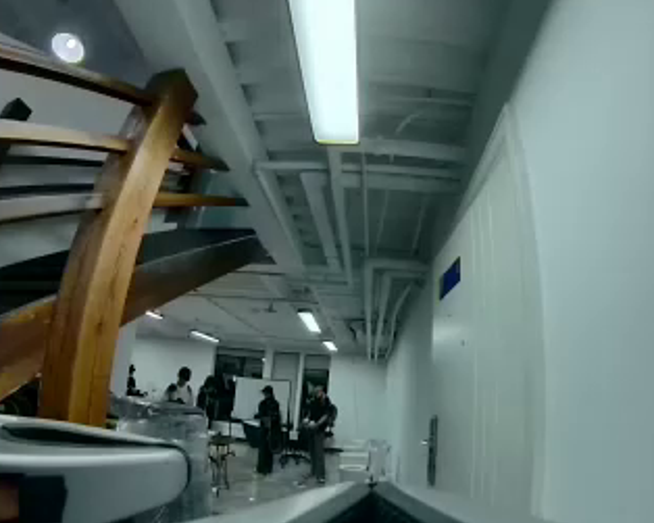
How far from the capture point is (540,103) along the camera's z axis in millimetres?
679

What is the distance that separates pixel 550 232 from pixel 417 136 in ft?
3.71

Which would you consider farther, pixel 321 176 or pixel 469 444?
pixel 321 176

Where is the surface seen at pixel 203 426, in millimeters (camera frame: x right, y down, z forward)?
(-677, 827, 1467)

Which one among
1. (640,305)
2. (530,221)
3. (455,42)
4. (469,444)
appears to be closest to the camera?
(640,305)

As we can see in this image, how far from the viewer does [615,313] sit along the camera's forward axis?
0.36m

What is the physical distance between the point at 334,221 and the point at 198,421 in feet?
4.78

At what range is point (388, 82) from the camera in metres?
1.33

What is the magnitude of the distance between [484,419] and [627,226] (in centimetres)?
68.7

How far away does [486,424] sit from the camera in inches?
29.92

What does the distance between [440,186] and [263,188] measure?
97.2 cm

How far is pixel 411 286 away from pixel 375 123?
1.46 meters

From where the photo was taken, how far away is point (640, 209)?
336 mm

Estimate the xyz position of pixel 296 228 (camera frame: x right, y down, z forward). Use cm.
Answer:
(-24.8, -27.5, 263.6)

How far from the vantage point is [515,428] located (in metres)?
0.60

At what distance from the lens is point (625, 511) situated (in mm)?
224

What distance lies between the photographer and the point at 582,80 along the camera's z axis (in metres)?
0.50

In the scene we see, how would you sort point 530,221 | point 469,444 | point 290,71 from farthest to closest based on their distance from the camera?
point 290,71
point 469,444
point 530,221

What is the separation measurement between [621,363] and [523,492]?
1.344 ft

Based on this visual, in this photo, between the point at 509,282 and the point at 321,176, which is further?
the point at 321,176

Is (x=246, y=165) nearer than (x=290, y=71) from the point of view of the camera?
No

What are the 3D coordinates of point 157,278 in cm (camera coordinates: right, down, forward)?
(-70.9, 4.9, 127.2)

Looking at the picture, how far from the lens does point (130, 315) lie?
110.6 centimetres
